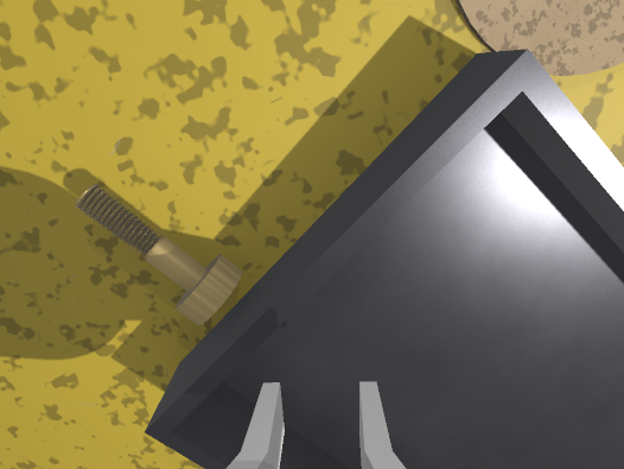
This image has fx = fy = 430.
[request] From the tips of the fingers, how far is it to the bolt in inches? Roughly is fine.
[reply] approximately 3 inches
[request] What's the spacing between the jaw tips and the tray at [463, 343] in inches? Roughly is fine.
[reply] approximately 3 inches
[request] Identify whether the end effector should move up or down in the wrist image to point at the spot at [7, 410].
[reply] down
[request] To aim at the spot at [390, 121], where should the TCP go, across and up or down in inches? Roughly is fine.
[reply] right: 1 inch; up: 3 inches
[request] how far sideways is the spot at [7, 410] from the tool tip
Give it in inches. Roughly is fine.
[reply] left: 7 inches
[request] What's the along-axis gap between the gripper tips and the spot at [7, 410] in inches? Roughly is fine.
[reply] approximately 2 inches
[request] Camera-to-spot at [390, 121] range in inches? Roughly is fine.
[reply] approximately 7 inches
